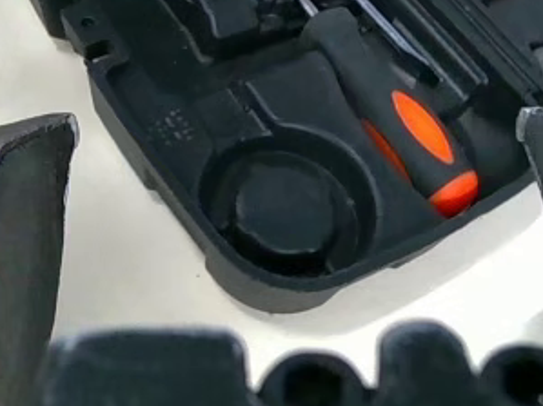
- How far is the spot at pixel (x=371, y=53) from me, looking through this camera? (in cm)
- The camera is 26.5 cm from the spot at pixel (x=371, y=53).
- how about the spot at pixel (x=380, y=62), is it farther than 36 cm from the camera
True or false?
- false
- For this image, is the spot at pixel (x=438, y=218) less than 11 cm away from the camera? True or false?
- false
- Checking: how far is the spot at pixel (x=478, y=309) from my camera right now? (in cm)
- 24.7 cm.
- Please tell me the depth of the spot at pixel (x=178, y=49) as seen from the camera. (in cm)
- Approximately 25.8 cm.
